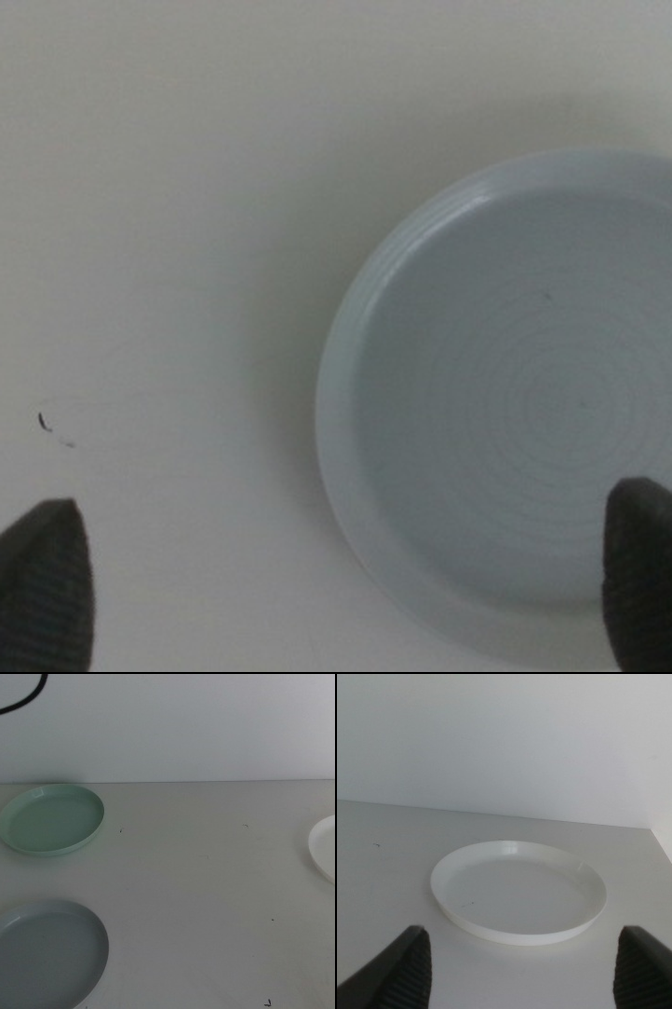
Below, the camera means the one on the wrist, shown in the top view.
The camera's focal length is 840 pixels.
Are you pointing at the grey-blue bowl located at <582, 404> closely enough that the miss is under 5 cm?
No
20 cm forward along the gripper axis — would that still leave it short of the grey-blue bowl located at <582, 404>?
No
